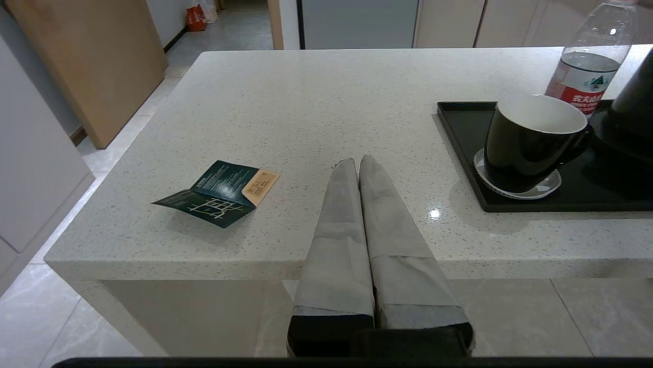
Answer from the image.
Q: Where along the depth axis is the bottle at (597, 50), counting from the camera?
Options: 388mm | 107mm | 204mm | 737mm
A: 388mm
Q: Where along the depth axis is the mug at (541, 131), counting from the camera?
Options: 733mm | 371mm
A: 371mm
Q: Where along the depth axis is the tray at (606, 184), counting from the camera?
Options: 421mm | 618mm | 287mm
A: 421mm
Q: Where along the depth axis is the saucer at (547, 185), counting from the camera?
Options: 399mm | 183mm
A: 399mm
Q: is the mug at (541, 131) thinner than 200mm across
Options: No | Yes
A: Yes
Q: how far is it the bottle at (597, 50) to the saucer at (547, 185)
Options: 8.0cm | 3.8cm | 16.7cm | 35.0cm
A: 16.7cm
